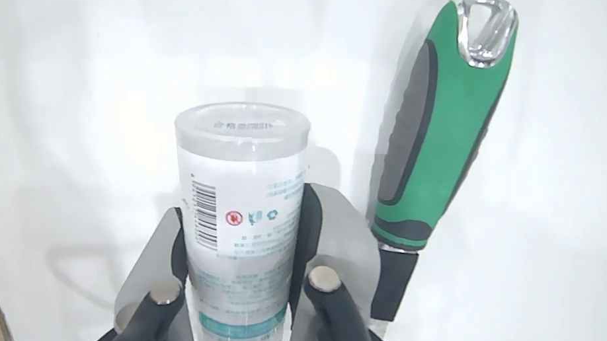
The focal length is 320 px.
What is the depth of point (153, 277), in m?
0.10
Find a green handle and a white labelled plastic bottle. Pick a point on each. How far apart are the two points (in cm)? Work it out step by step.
Green handle: at (457, 78), depth ≈ 9.2 cm
White labelled plastic bottle: at (240, 156), depth ≈ 8.4 cm
Difference across the image ≈ 6.9 cm
Depth difference = 9.2 − 8.4 = 0.8 cm
Total distance = √(difference across the image² + depth difference²) = √(6.9² + 0.8²) = 6.9 cm
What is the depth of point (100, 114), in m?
0.14
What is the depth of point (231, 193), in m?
0.09
